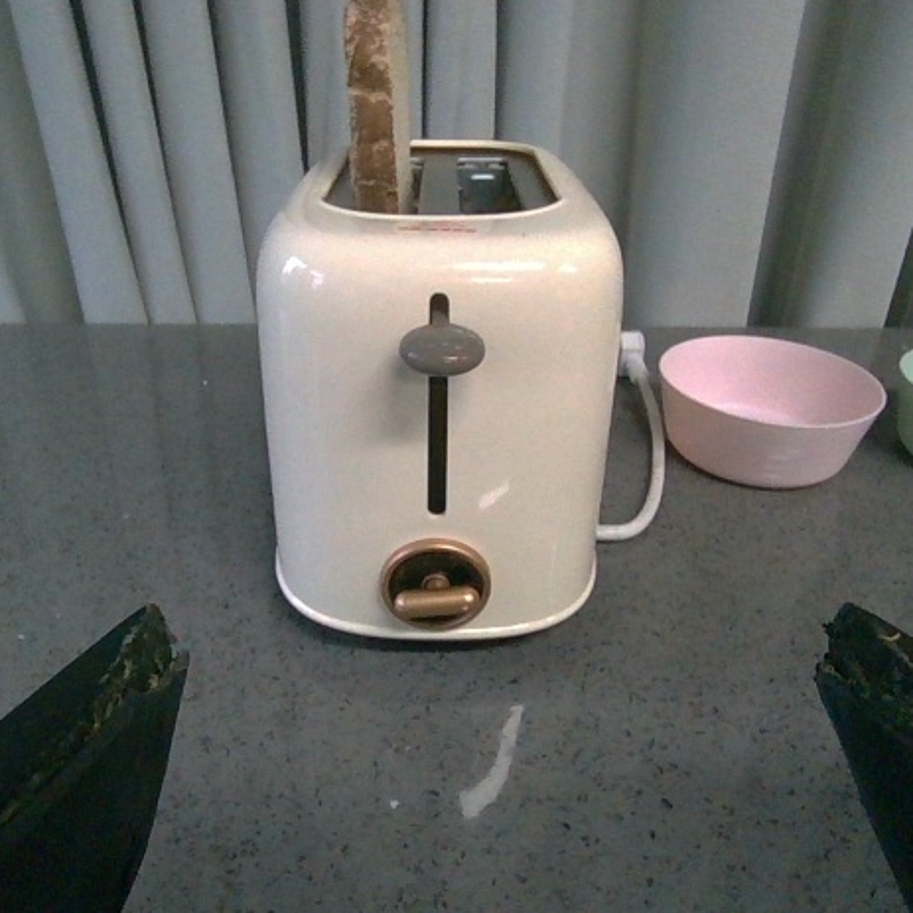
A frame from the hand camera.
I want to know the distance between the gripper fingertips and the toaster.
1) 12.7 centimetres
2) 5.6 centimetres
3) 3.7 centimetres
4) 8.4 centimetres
1)
